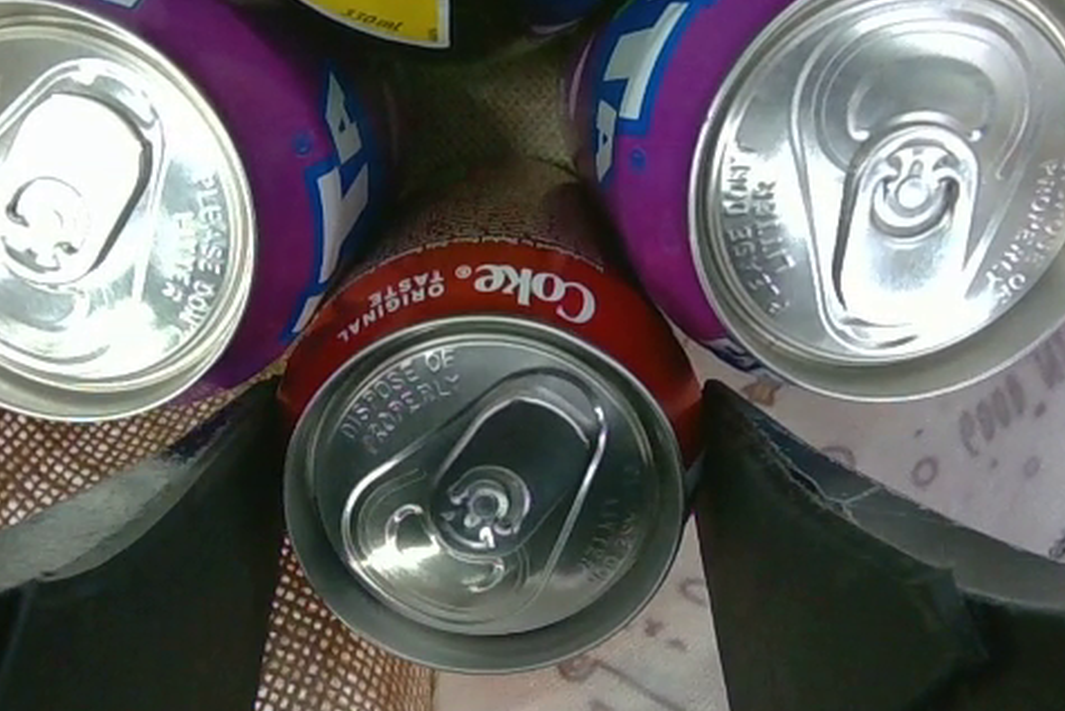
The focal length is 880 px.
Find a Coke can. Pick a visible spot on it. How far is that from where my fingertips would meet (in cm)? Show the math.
Where the fingertips would meet: pixel (491, 411), depth ≈ 14.9 cm
Coke can: pixel (494, 400), depth ≈ 11.1 cm
Forward = object depth − fingertip depth = 11.1 − 14.9 = -3.8 cm
Right of the fingertips ≈ 0.1 cm
Down from the fingertips ≈ -0.6 cm
Total distance = √(forward² + right² + down²) = √((-3.8)² + 0.1² + (-0.6)²) = 3.8 cm
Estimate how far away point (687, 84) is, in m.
0.103
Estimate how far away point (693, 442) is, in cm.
12.2
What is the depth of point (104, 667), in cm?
7.3
